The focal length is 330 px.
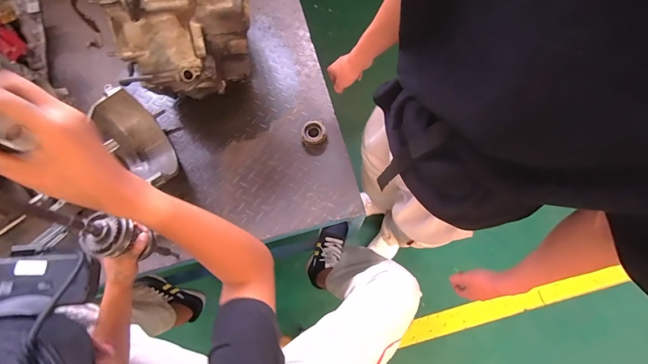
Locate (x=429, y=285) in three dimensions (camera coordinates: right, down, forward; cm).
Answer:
(43.6, 43.2, 137.2)

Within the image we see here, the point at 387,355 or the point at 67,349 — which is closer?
the point at 67,349

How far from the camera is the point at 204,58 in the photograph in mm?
701

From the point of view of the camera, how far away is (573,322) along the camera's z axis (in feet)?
5.058

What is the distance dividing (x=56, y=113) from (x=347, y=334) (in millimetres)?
694

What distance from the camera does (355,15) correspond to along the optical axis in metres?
1.715

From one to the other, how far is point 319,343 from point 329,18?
5.073 feet

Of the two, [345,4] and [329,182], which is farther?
[345,4]

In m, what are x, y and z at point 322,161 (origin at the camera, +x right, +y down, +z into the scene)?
(-0.004, -0.051, 0.848)

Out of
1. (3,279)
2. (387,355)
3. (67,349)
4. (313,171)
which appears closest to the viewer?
(67,349)

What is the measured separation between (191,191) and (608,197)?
809mm

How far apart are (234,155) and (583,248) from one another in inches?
29.04

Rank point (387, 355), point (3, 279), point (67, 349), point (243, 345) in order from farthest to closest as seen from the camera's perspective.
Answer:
point (387, 355) → point (243, 345) → point (3, 279) → point (67, 349)

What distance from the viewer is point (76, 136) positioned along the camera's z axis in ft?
1.036

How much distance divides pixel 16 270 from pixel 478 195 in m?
0.544

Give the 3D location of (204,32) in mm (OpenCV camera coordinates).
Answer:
(-249, -311, 686)

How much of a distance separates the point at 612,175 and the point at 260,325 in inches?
17.27

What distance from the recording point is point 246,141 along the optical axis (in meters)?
0.879

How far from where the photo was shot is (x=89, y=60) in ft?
3.100

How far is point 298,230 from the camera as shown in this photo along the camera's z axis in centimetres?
79.5

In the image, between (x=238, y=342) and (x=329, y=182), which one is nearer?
(x=238, y=342)

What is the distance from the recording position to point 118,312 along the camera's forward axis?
647 mm

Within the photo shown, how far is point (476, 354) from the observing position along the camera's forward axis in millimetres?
1533
